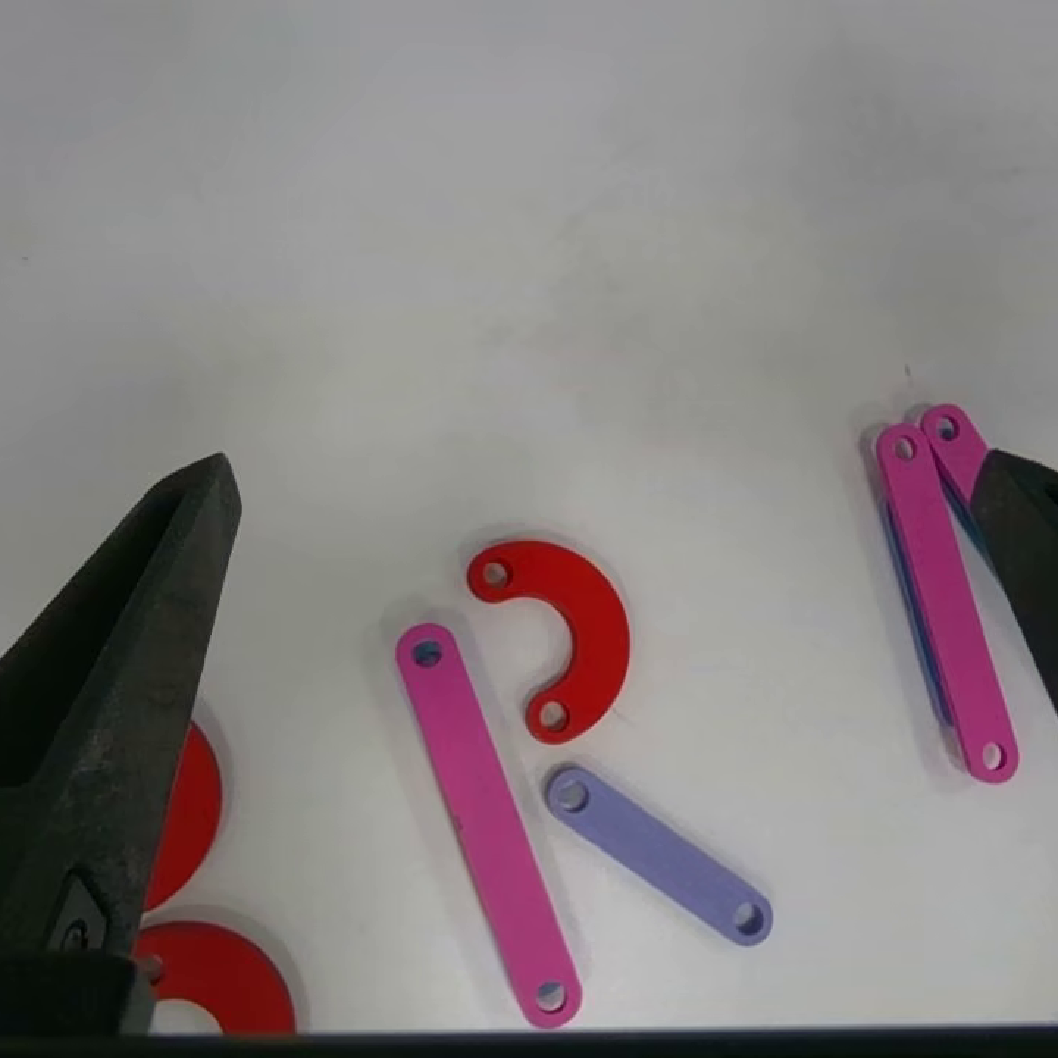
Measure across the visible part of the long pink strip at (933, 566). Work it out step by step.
Physical size: about 12.9 cm
Endpoints: (893, 426), (996, 782)
Size in the image = sqrt((996 - 893)^2 + (782 - 426)^2) = 371 px
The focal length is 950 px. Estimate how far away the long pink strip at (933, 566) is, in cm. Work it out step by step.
Depth = focal length * physical size / size in the image = 950 * 12.9 / 371 = 33.0 cm
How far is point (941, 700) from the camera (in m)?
0.336
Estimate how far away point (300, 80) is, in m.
0.341
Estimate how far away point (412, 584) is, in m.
0.315
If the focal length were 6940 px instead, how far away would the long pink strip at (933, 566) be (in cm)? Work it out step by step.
Depth = focal length * physical size / size in the image = 6940 * 12.9 / 371 = 241.3 cm
